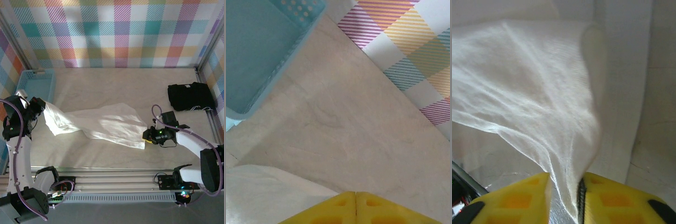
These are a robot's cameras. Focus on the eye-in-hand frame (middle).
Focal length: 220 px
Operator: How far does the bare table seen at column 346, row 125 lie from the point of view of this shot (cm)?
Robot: 44.9 cm
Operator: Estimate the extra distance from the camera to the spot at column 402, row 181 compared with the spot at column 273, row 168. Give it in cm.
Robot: 18.1 cm
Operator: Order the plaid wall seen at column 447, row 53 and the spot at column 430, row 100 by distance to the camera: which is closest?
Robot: the plaid wall seen at column 447, row 53
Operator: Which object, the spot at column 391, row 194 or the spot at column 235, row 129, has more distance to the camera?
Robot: the spot at column 391, row 194
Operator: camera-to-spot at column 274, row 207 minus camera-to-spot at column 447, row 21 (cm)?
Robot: -20.5 cm
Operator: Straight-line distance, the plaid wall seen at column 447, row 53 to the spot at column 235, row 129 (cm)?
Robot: 47.7 cm
